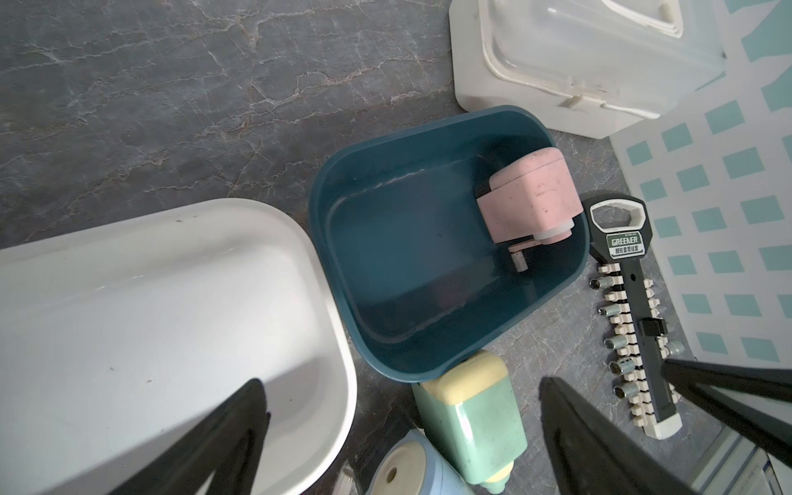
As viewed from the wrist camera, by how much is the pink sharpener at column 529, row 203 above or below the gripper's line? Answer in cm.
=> 0.7 cm up
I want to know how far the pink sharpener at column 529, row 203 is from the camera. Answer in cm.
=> 23.8 cm
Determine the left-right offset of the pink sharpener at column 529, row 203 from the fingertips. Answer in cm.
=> 11.2 cm right
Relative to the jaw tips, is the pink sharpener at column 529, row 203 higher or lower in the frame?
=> higher
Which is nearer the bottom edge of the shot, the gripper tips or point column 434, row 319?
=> the gripper tips
